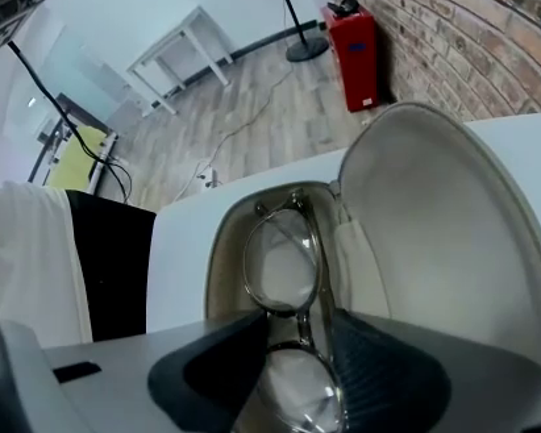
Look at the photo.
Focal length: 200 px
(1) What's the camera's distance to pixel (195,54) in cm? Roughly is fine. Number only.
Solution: 165
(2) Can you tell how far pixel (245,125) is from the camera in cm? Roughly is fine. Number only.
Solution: 130
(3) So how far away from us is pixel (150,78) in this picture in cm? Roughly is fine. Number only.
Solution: 180
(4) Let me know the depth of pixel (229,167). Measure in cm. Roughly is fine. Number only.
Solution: 121
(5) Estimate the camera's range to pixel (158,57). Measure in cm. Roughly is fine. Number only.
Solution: 161
